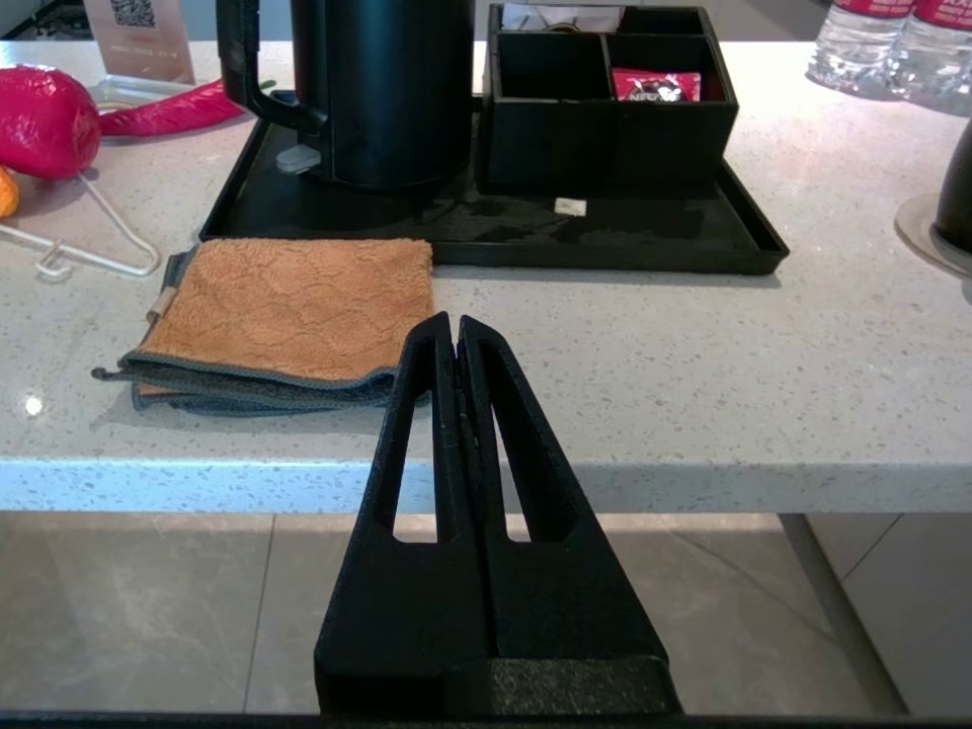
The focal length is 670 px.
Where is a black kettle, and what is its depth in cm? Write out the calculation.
Position in the image: (381, 112)
Edges: (228, 95), (470, 95)
Span in the image = 470 - 228 = 242 px
Actual span ≈ 16.7 cm
Distance = focal length * actual span / span in the image = 670 * 16.7 / 242 = 46.2 cm
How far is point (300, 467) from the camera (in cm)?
29.0
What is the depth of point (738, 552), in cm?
126.0
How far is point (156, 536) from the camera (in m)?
1.275
